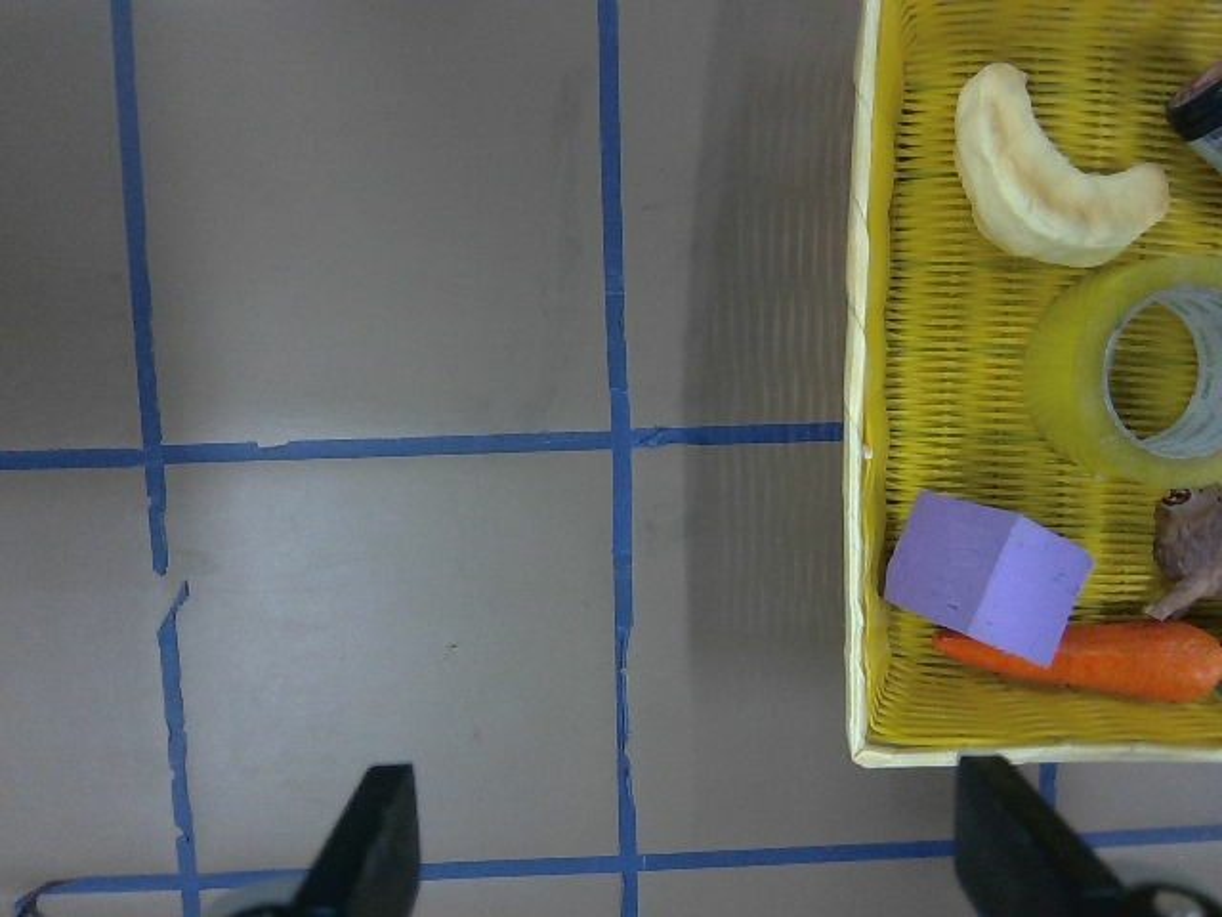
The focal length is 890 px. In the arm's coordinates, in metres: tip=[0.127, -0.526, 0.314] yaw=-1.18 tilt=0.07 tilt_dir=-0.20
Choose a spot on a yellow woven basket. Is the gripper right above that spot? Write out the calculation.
Yellow woven basket: at (944, 310)
Going straight down, the gripper lands at: (620, 542)
Offset right in the picture: about 0.170 m
Offset up in the picture: about 0.118 m
Picture right, in the arm's axes = (cos(yaw), sin(yaw)) = (cos(-1.18), sin(-1.18)) = (0.381, -0.925)
Picture up, in the arm's axes = (-sin(yaw), cos(yaw)) = (0.925, 0.381)
Move = offset right * picture right + offset up * picture up = 0.170 * (0.381, -0.925) + 0.118 * (0.925, 0.381) = (0.174, -0.112) m
Target = tip + move = (0.127, -0.526) + (0.174, -0.112) = (0.301, -0.638) m
Length of the move = sqrt(0.174^2 + (-0.112)^2) = 0.207 m
Lined up (within 0.02 m)? 0.207 >= 0.02, so no
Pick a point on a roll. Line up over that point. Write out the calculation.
Roll: at (1072, 352)
Going straight down, the gripper lands at: (620, 542)
Offset right in the picture: about 0.214 m
Offset up in the picture: about 0.092 m
Picture right, in the arm's axes = (cos(yaw), sin(yaw)) = (cos(-1.18), sin(-1.18)) = (0.381, -0.925)
Picture up, in the arm's axes = (-sin(yaw), cos(yaw)) = (0.925, 0.381)
Move = offset right * picture right + offset up * picture up = 0.214 * (0.381, -0.925) + 0.092 * (0.925, 0.381) = (0.167, -0.163) m
Target = tip + move = (0.127, -0.526) + (0.167, -0.163) = (0.294, -0.689) m
Length of the move = sqrt(0.167^2 + (-0.163)^2) = 0.233 m
Lined up to begin with (within 0.02 m)? 0.233 >= 0.02, so no
